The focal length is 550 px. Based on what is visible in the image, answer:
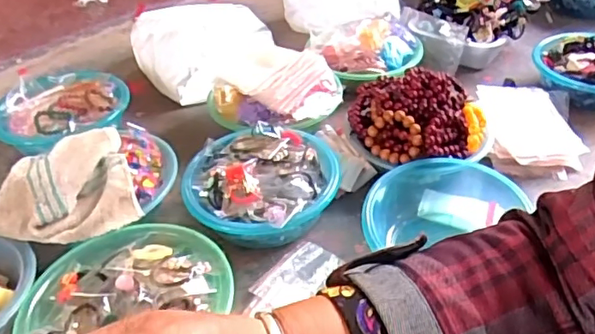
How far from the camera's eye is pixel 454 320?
0.295 m

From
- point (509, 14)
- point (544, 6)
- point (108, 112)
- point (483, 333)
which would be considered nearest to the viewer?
point (483, 333)

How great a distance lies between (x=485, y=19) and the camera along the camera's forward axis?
1107 mm

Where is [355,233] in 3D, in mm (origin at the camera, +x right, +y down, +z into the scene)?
(87, 98, 826)

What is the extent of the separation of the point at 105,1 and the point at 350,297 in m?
1.359

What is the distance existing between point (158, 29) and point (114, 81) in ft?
0.498

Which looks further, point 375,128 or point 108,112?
point 108,112

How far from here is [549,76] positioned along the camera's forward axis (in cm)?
103.0

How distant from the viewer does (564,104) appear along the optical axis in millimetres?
992

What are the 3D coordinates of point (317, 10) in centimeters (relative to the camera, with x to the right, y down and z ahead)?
(4.5, -34.9, 122.0)

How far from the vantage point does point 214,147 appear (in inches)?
33.82

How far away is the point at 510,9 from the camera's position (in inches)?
44.06

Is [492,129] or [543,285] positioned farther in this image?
[492,129]

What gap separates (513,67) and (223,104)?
0.631 metres

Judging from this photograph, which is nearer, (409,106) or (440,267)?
(440,267)

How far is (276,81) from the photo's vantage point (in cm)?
91.0

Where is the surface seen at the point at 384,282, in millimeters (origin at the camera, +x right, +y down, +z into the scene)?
(48, 64, 307)

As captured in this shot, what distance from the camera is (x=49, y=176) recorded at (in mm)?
792

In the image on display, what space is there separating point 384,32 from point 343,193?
39.9 centimetres

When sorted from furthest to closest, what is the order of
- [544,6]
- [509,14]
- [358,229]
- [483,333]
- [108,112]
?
1. [544,6]
2. [509,14]
3. [108,112]
4. [358,229]
5. [483,333]

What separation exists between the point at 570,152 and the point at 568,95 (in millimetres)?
160

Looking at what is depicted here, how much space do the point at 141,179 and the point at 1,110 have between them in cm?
37.0

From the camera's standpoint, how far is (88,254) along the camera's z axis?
0.737 meters
